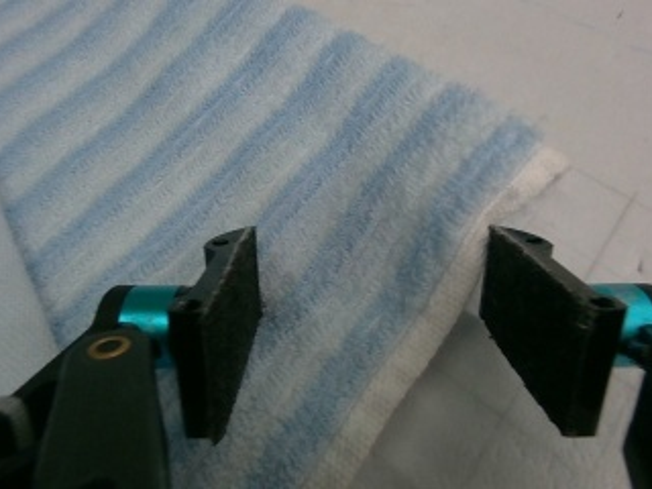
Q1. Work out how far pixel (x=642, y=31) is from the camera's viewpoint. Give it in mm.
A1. Close to 150 millimetres.

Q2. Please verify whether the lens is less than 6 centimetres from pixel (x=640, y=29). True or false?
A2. False.

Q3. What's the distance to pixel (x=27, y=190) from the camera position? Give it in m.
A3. 0.121 metres or so.

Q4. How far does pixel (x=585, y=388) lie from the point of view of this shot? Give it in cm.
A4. It's 6.6 centimetres away.

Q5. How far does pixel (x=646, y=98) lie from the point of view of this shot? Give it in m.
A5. About 0.136 metres from the camera.

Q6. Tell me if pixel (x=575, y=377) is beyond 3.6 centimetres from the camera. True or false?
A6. True.

